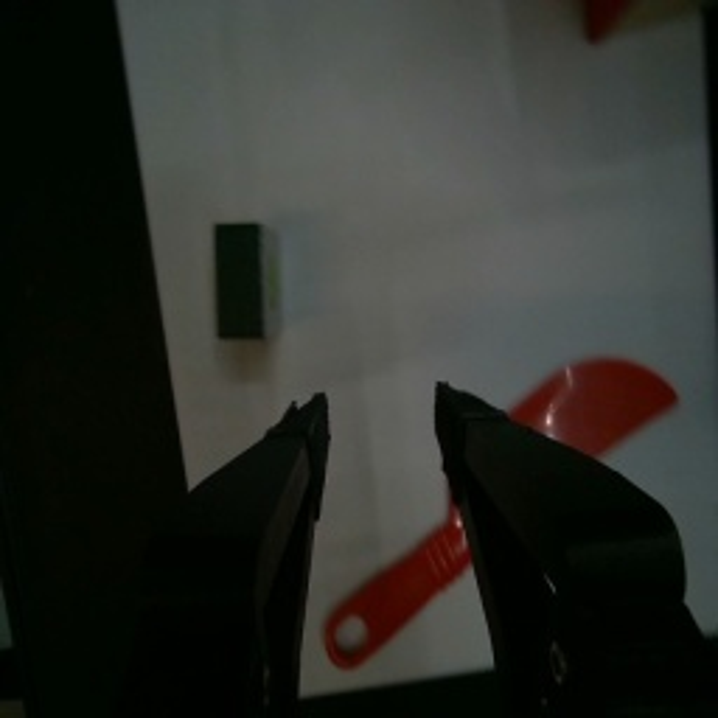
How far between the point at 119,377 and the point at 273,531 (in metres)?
0.18

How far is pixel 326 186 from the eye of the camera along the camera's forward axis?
0.21 meters

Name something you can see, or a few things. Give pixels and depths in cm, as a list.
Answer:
- red toy knife [607,408]: 21.4 cm

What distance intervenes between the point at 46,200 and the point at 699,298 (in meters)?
0.32

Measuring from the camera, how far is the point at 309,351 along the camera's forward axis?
217mm

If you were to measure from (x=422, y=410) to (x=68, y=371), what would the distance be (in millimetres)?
182

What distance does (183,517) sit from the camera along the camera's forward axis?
0.08 metres

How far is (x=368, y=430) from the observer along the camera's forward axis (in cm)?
21.9

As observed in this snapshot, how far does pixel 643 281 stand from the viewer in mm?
209

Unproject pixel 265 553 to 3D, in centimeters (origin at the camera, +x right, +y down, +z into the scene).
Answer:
(-1.7, 2.5, 7.5)

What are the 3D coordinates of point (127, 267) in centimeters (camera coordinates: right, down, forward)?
(-11.7, -3.5, 21.8)

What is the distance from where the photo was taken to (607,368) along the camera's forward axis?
213 millimetres

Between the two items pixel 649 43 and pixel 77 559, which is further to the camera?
pixel 77 559

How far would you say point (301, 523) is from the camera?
113 mm

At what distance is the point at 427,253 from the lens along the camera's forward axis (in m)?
0.21

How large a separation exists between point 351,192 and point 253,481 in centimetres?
14.3
